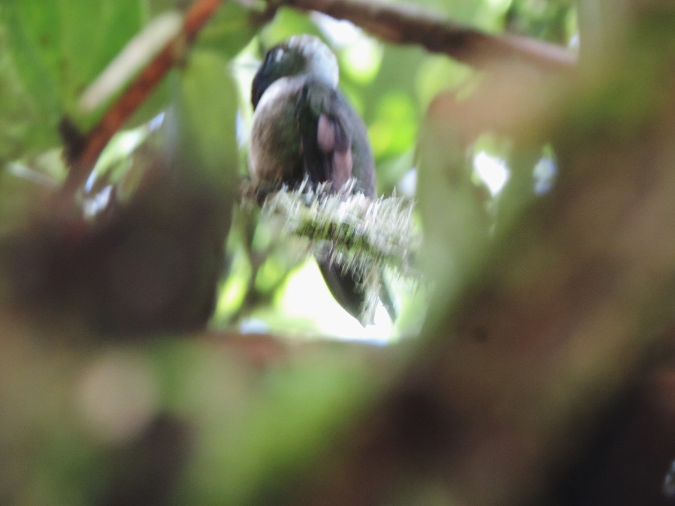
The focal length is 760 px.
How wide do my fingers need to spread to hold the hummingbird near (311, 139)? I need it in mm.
Something like 36 mm.
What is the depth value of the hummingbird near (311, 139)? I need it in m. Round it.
About 0.23 m from the camera.
